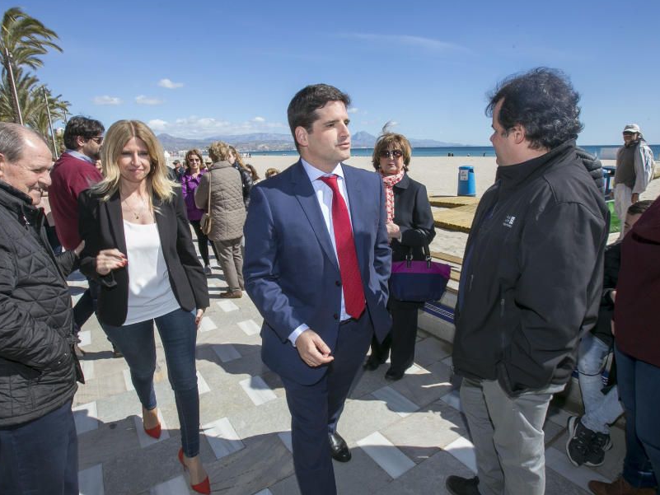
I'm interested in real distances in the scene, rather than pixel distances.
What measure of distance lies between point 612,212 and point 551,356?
25.8 feet

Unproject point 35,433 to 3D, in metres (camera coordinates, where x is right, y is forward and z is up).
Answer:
(-1.21, 1.60, -0.77)

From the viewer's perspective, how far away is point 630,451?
2.20 metres

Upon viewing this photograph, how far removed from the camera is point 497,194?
1.85 m

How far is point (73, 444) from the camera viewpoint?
6.40 feet

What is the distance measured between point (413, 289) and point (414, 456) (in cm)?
116

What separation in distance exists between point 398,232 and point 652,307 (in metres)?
1.63

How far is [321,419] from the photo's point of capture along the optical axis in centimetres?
193

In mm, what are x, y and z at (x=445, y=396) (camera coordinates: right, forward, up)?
(989, 3258, -1279)

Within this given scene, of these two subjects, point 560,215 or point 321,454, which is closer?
point 560,215

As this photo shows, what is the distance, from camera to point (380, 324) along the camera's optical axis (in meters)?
2.14

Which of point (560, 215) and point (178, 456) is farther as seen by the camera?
point (178, 456)

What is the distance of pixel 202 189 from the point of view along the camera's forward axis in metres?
5.34

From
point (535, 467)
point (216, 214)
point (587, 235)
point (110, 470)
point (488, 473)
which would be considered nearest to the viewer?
point (587, 235)

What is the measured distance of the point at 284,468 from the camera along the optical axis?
2573 mm

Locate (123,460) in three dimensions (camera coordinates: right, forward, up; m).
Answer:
(-1.44, 2.68, -1.48)

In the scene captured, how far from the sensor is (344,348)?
2086mm

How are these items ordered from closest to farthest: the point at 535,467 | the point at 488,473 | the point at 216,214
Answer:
the point at 535,467
the point at 488,473
the point at 216,214

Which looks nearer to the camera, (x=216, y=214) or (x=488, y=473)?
(x=488, y=473)

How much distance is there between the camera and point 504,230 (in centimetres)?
161

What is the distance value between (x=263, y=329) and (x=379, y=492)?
4.22 feet

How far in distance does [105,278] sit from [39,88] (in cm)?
4014

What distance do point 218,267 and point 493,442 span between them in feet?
20.7
